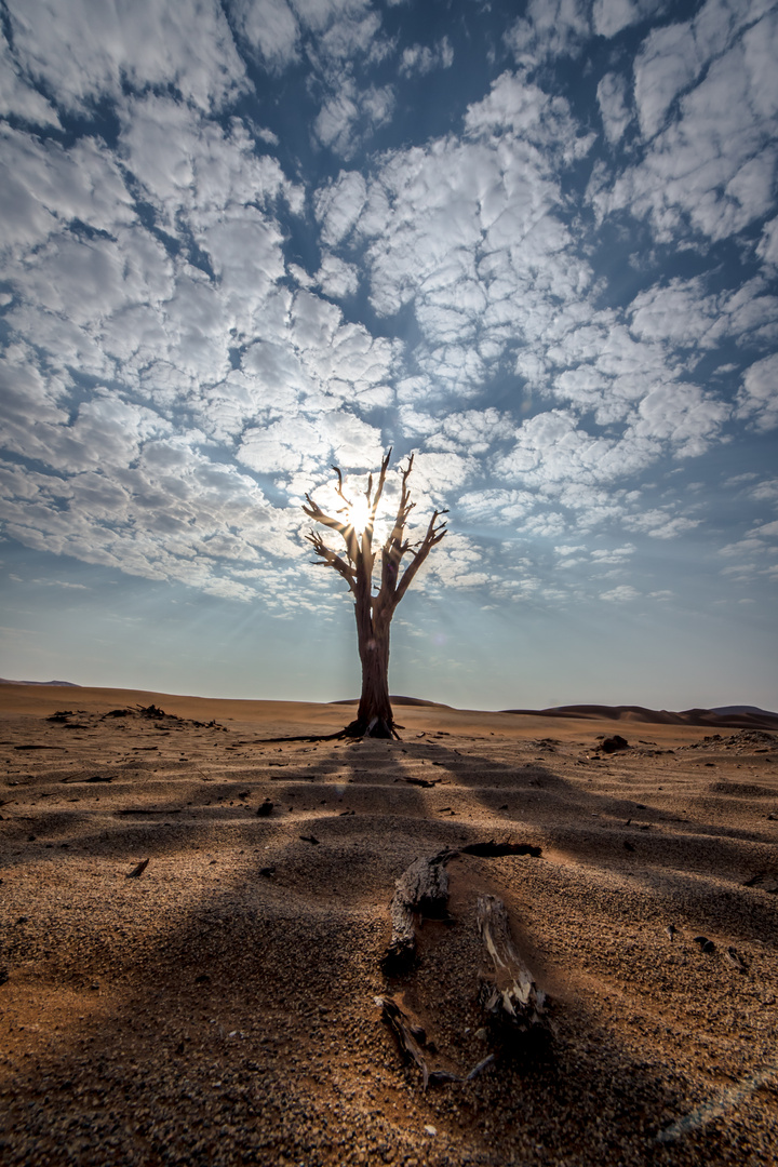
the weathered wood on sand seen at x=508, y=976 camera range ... 766 mm
